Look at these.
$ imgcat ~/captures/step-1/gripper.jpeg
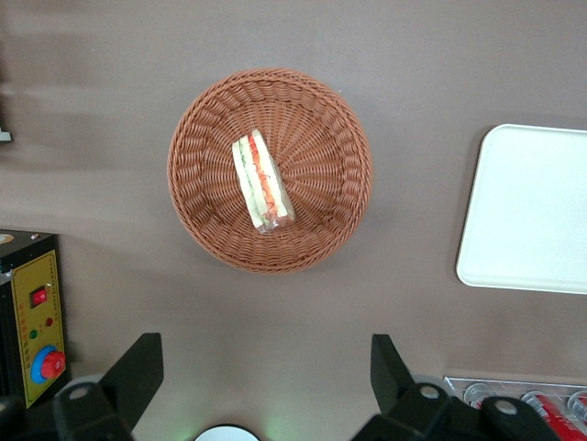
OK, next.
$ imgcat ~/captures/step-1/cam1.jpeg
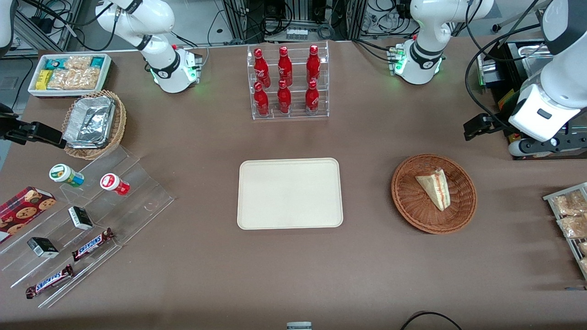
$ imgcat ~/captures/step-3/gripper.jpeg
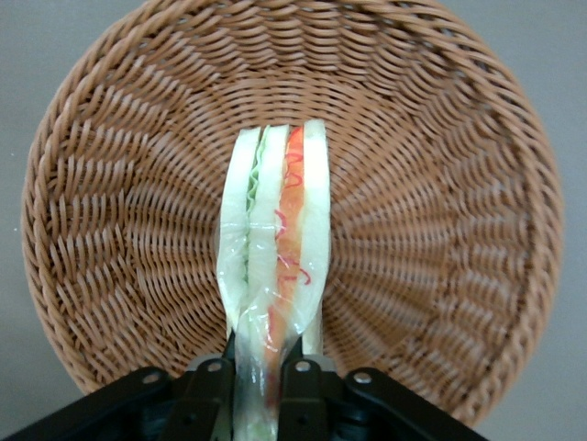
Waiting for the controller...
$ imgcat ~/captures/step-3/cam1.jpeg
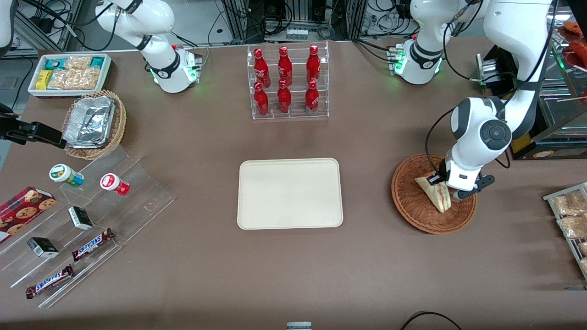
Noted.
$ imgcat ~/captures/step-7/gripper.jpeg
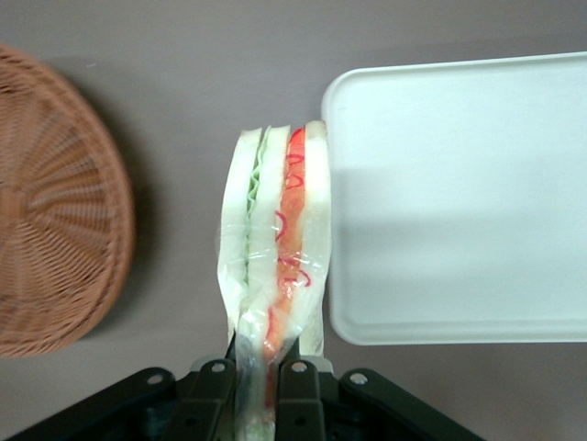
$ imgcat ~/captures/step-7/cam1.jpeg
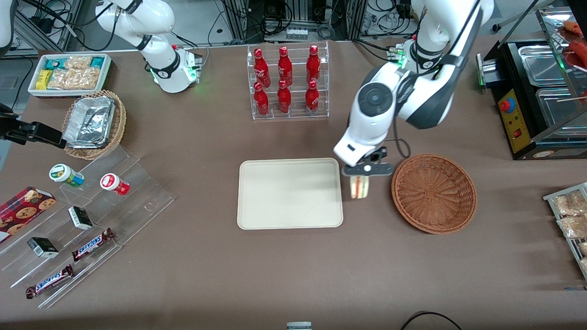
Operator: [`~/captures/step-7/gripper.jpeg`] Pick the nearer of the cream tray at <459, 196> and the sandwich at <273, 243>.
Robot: the sandwich
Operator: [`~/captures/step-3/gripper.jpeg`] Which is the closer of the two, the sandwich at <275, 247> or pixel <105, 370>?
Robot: the sandwich at <275, 247>
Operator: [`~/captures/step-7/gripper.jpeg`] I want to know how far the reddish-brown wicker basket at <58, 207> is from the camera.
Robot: 0.357 metres
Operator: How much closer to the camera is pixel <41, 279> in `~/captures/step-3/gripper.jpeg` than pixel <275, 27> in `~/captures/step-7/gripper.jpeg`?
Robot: 0.121 metres
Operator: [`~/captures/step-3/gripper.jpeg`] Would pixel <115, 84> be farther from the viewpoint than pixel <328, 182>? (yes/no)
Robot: yes
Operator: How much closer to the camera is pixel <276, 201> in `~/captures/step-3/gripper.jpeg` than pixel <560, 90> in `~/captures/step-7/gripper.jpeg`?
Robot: 0.152 metres
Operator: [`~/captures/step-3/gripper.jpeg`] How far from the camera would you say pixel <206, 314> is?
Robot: 0.245 metres
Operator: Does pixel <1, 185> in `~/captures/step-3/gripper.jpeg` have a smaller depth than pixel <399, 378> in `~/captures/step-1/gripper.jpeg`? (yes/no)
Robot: no
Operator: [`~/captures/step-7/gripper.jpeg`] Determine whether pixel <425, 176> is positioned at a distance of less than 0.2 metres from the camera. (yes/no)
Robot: no
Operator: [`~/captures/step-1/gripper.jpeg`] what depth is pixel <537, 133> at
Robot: 0.544 metres
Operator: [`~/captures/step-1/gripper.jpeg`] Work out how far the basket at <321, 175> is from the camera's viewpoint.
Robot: 0.549 metres
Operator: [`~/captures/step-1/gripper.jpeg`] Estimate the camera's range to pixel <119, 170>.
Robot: 0.564 metres
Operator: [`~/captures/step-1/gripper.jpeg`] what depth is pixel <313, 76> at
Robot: 0.526 metres
